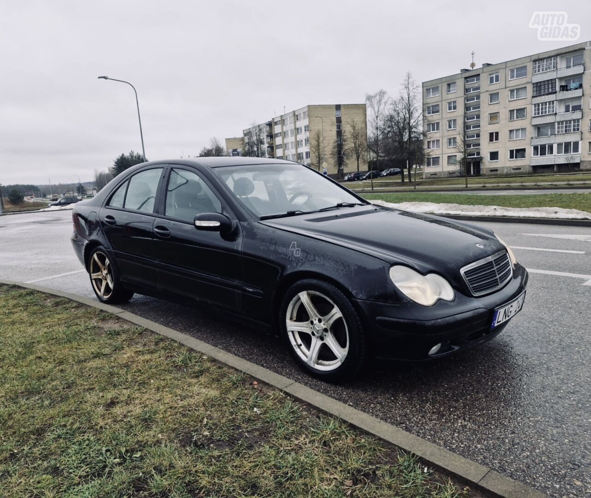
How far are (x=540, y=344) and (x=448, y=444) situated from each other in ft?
5.85

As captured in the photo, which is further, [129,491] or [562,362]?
[562,362]

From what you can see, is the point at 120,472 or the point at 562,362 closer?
the point at 120,472

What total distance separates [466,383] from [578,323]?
69.1 inches

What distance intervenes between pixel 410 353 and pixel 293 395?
764mm

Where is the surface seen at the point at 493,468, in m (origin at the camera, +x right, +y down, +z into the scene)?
(0.96, 1.07, 2.26)

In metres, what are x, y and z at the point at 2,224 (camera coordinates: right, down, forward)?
(-14.69, -1.24, 23.28)

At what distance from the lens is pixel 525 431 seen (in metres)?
2.57

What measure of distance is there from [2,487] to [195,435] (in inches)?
35.7

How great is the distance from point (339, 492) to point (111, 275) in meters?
3.98

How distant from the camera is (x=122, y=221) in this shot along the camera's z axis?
4.83 m

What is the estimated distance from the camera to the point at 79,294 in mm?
6113

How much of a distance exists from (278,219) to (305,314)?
830mm

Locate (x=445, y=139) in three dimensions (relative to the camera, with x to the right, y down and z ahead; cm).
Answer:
(2164, -1588, 6712)

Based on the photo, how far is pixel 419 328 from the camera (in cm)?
275

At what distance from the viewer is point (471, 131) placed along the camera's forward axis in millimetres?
65312

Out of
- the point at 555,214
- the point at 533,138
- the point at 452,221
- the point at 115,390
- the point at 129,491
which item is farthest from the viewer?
the point at 533,138

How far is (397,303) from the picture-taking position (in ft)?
9.20

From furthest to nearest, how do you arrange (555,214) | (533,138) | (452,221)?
(533,138)
(555,214)
(452,221)

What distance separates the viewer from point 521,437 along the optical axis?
2.51 m

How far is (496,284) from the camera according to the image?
10.6ft

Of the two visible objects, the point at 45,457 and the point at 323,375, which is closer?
the point at 45,457

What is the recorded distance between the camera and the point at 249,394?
9.66ft
